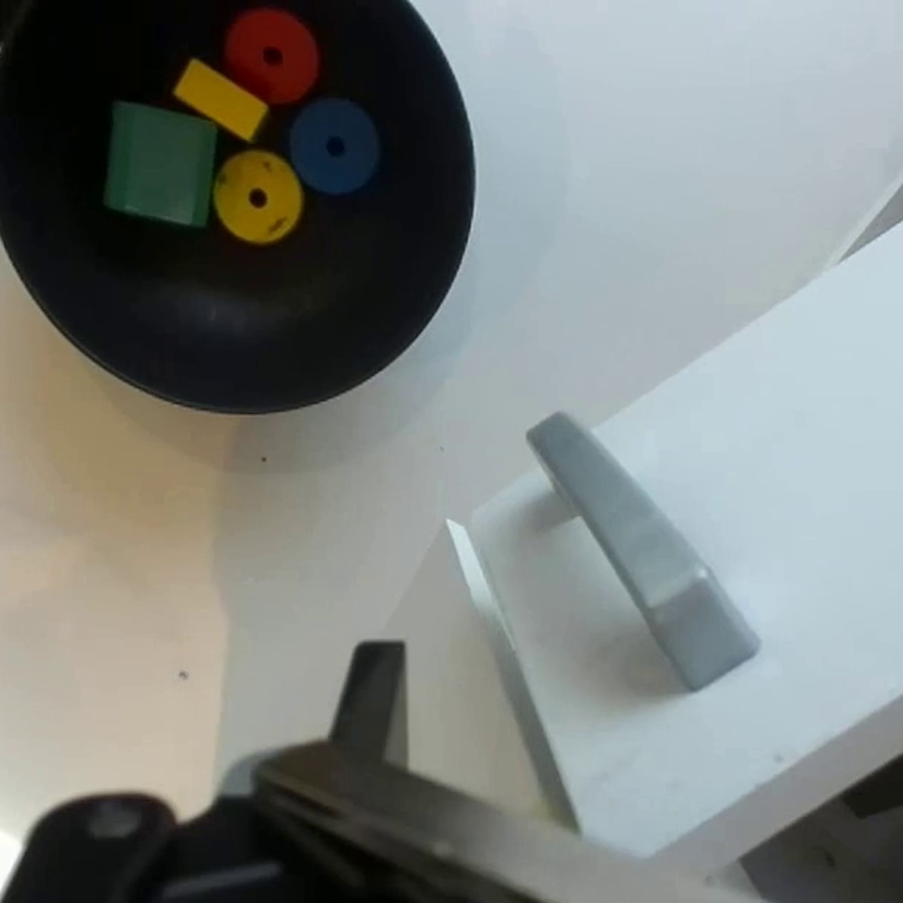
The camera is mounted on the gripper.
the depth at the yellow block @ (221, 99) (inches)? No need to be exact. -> About 16 inches.
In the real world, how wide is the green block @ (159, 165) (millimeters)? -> Best guess: 38 millimeters.
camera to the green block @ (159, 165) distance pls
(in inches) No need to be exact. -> Maybe 16 inches.
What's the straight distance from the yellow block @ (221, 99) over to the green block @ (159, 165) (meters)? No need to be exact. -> About 0.03 meters.
